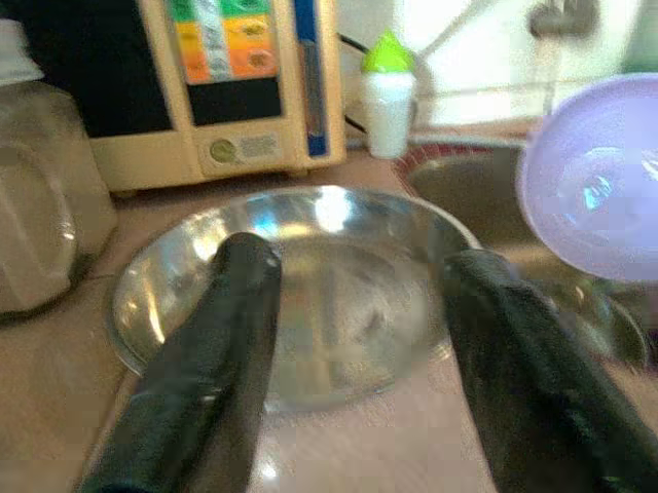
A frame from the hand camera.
the spot at pixel x=594, y=180 observed depth (inches) = 12.1
est. distance the spot at pixel x=594, y=180 to the spot at pixel x=414, y=408 (inches) = 9.7
camera-nearest of the spot at pixel x=130, y=188 and the spot at pixel x=207, y=330 = spot at pixel x=207, y=330
